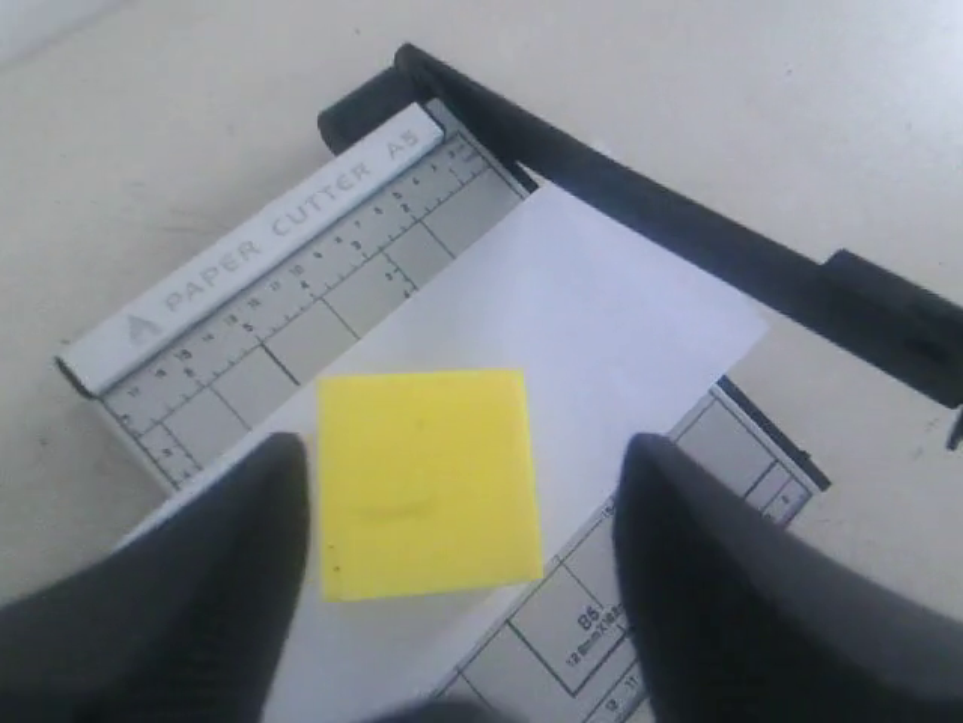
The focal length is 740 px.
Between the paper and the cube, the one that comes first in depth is the cube.
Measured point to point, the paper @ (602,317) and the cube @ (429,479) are 4 inches apart.
